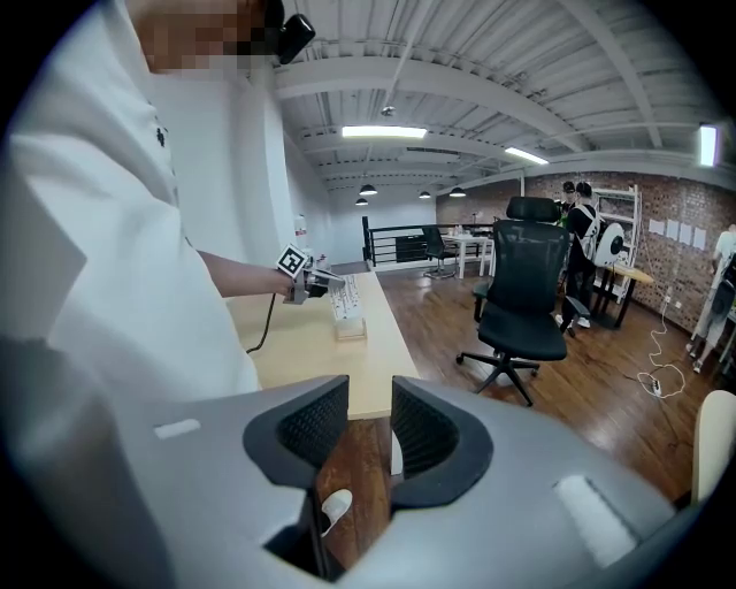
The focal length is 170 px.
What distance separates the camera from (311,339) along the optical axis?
552 millimetres

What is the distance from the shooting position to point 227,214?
0.99m

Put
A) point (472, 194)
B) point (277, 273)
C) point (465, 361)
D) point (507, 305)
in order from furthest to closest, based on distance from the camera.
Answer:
point (472, 194)
point (465, 361)
point (507, 305)
point (277, 273)

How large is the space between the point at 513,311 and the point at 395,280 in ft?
7.94

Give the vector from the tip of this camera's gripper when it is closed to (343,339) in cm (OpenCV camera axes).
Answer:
(-8.1, 10.1, 43.3)

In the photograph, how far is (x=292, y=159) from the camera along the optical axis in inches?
97.14

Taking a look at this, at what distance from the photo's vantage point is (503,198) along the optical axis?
3.75 meters

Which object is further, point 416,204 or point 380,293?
point 416,204

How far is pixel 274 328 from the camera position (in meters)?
0.63

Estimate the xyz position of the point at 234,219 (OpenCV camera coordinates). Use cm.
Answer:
(-104.3, -55.3, 106.8)

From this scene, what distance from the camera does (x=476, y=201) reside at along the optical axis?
4784 millimetres

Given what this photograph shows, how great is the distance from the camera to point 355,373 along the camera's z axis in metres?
0.41

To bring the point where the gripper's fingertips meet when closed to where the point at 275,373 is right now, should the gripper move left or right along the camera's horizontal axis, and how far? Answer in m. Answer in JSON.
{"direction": "left", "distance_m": 0.255}

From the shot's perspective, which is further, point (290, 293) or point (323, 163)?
point (323, 163)

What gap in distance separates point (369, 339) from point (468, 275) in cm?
321.2

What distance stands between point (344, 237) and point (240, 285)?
17.384ft

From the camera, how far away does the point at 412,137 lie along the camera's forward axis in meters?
2.66

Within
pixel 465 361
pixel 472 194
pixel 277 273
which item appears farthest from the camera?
pixel 472 194

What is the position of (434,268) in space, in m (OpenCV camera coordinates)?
(1.389, -0.508, 3.689)

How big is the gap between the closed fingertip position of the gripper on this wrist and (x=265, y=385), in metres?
0.42

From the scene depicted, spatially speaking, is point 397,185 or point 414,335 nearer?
point 414,335

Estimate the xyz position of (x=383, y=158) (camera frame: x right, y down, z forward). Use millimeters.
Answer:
(341, -3656, 4078)

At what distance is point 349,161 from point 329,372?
213.74 inches

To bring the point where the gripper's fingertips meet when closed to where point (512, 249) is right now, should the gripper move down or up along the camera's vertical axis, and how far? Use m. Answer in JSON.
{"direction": "up", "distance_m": 0.328}

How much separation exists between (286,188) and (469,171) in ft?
17.80

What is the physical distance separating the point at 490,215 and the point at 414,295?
4.13 metres

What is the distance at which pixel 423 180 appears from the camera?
497.6cm
